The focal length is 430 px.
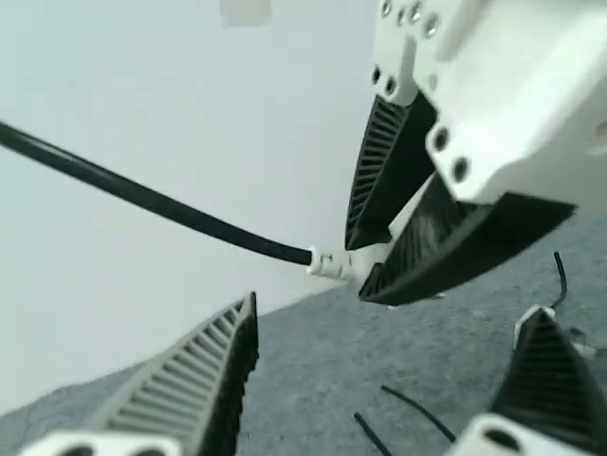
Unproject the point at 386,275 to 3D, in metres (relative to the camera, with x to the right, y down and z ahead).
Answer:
(0.026, 0.014, 0.133)

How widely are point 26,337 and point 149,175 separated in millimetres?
209

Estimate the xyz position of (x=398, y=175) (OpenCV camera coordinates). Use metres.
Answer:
(0.034, -0.019, 0.151)

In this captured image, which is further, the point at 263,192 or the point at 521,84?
the point at 263,192

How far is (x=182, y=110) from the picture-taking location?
1.468 ft

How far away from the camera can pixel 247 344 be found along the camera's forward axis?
0.109 metres

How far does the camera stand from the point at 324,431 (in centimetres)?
34.3

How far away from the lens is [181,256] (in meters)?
0.482

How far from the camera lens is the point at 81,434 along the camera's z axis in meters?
0.072

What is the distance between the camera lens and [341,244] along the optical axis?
556mm

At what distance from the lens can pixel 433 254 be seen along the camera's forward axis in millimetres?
108

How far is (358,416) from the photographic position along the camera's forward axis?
34.8 centimetres

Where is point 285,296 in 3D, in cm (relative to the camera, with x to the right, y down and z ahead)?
(-2.1, 8.6, 54.1)

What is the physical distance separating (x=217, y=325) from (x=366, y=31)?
483 millimetres

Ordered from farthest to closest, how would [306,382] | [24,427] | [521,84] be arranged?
[24,427], [306,382], [521,84]

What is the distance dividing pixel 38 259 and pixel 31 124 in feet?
0.431

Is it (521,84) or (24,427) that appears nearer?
(521,84)

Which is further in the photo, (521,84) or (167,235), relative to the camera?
(167,235)

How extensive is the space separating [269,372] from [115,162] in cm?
26.3

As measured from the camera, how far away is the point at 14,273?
0.423 metres

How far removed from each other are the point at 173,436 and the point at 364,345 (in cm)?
37.7

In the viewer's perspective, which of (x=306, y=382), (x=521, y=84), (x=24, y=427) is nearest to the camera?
(x=521, y=84)

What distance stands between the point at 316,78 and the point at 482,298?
30.6 cm
